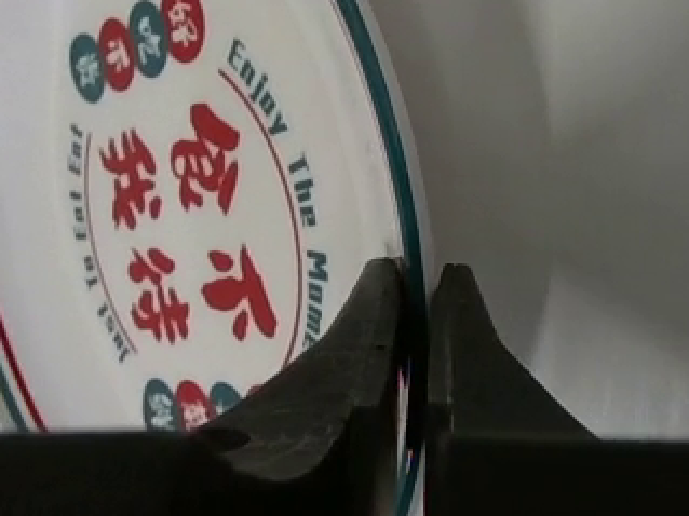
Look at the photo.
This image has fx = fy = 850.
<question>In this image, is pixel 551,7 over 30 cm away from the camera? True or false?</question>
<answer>False.</answer>
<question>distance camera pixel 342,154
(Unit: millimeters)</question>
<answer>168 mm.</answer>
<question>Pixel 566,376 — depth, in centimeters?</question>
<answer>15.2 cm.</answer>
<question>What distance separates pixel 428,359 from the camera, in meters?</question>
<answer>0.100 m.</answer>
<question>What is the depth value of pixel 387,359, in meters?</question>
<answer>0.101 m.</answer>
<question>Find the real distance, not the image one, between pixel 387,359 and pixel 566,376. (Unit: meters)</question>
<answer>0.063 m.</answer>
